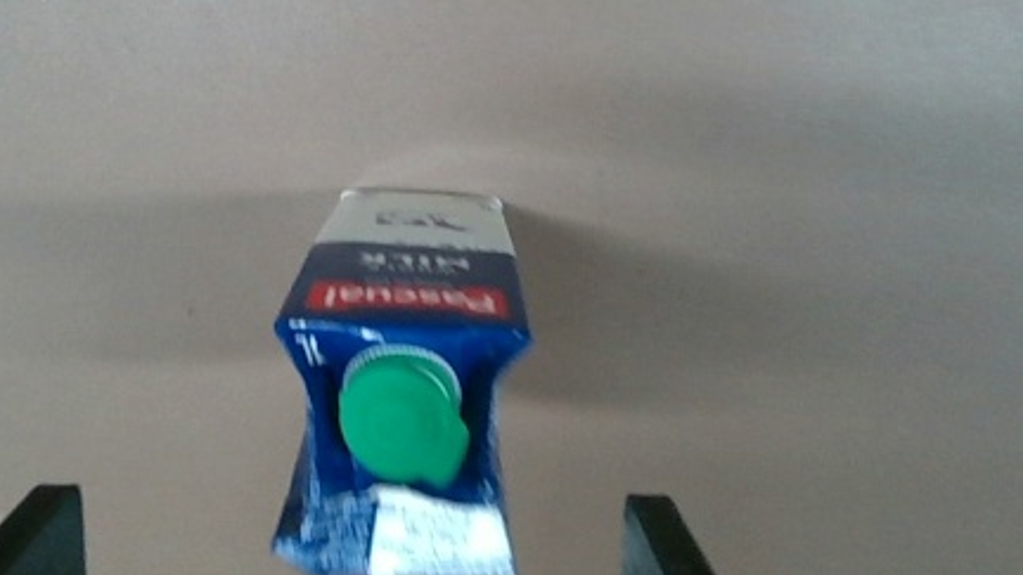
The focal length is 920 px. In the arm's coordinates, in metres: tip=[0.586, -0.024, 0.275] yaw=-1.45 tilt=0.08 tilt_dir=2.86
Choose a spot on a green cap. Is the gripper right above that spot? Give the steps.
Green cap: at (401, 424)
Going straight down, the gripper lands at: (380, 395)
Error right in the image ≈ 0.005 m
Error up in the image ≈ -0.008 m
Image right, in the arm's axes = (cos(yaw), sin(yaw)) = (cos(-1.45), sin(-1.45)) = (0.121, -0.993)
Image up, in the arm's axes = (-sin(yaw), cos(yaw)) = (0.993, 0.121)
Move = error right * image right + error up * image up = 0.005 * (0.121, -0.993) + (-0.008) * (0.993, 0.121) = (-0.007, -0.006) m
Target = tip + move = (0.586, -0.024) + (-0.007, -0.006) = (0.579, -0.030) m
Length of the move = sqrt((-0.007)^2 + (-0.006)^2) = 0.009 m
Lined up (within 0.02 m)? 0.009 < 0.02, so yes
